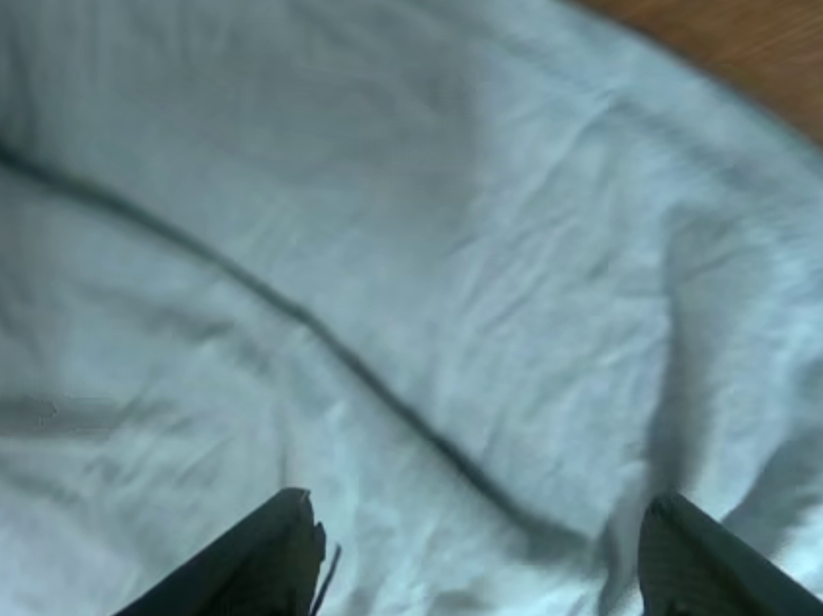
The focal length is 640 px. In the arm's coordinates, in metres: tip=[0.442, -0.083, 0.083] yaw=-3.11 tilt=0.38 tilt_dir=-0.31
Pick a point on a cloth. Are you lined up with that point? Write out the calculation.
Cloth: pixel (355, 240)
Spot straight below the gripper: (593, 326)
Error right in the image ≈ -0.074 m
Error up in the image ≈ 0.018 m
Image right, in the arm's axes = (cos(yaw), sin(yaw)) = (cos(-3.11), sin(-3.11)) = (-1.000, -0.032)
Image up, in the arm's axes = (-sin(yaw), cos(yaw)) = (0.032, -1.000)
Move = error right · image right + error up · image up = -0.074 · (-1.000, -0.032) + 0.018 · (0.032, -1.000) = (0.075, -0.016) m
New position = tip + move = (0.442, -0.083) + (0.075, -0.016) = (0.517, -0.099) m
Length of the move = √(0.075² + (-0.016)²) = 0.077 m
Lined up (within 0.02 m)? 0.077 ≥ 0.02, so no
